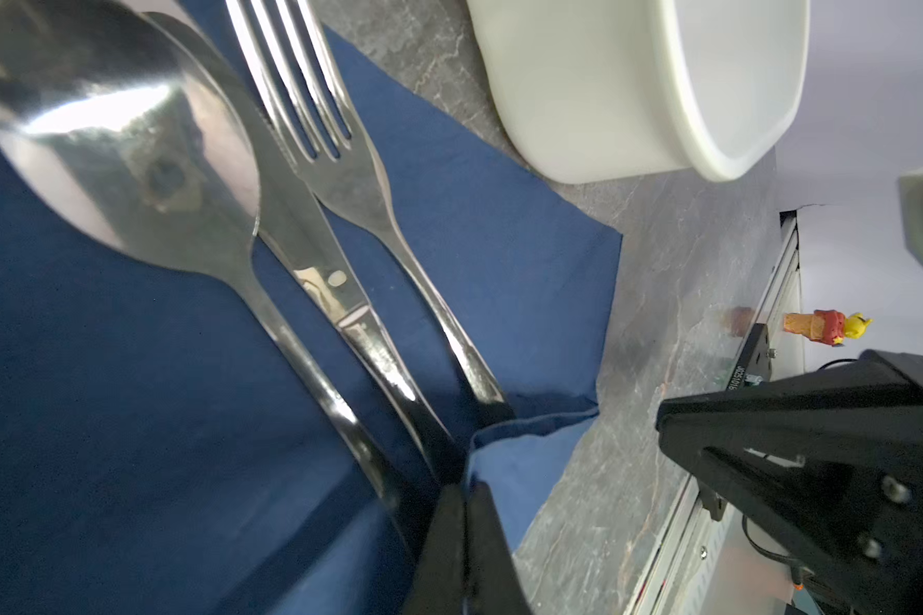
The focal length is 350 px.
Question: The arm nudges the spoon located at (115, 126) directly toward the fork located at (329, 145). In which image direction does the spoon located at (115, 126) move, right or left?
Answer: Right.

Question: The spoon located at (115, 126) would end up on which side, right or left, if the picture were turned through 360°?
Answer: Left.

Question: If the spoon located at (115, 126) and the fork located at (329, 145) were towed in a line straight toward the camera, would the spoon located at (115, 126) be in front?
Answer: Yes.

